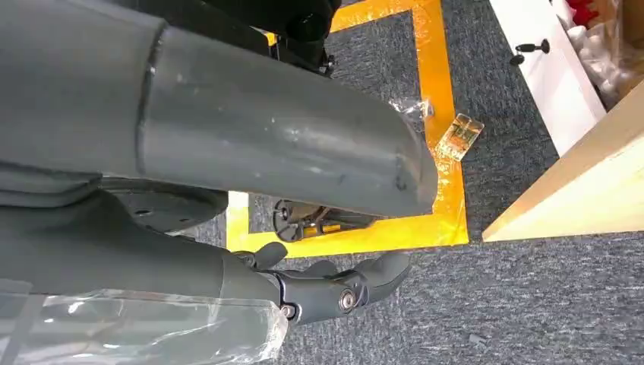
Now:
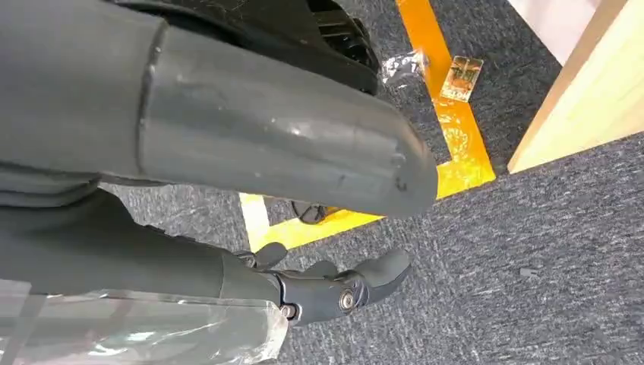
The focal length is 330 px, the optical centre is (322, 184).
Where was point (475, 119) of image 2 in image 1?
[463, 179]
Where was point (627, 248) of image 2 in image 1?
[573, 340]
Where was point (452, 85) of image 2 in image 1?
[449, 141]
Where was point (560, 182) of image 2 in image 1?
[527, 261]
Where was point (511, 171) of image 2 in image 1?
[485, 239]
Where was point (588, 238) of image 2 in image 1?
[540, 321]
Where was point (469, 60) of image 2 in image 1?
[471, 121]
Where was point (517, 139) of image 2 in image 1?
[498, 210]
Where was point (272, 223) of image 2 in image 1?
[252, 230]
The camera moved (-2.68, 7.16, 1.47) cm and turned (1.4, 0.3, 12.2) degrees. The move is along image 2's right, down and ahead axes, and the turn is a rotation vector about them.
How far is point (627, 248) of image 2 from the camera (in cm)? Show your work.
Same point in image 1: (573, 340)
Lens distortion: small
With the camera's turn undone = (573, 340) rotated by (-1.4, -0.3, -12.2) degrees = (601, 292)
Shift in y = 292 - 248 = 44 px
Pixels from centre = 292 - 184 = 108 px
Depth = (focal length * move down - pixels from centre * move ahead) / shift = (330 * 7.16 - 108 * 1.47) / 44 = (2362.8 - 158.76) / 44 = 2204.04 / 44 = 50.1 cm
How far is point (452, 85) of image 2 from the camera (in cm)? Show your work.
Same point in image 1: (449, 141)
Lens distortion: small
With the camera's turn undone = (449, 141) rotated by (-1.4, -0.3, -12.2) degrees = (436, 124)
Shift in y = 124 - 85 = 39 px
Pixels from centre = 124 - 184 = -60 px
Depth = (focal length * move down - pixels from centre * move ahead) / shift = (330 * 7.16 - (-60) * 1.47) / 39 = (2362.8 - (-88.2)) / 39 = 2451 / 39 = 62.8 cm
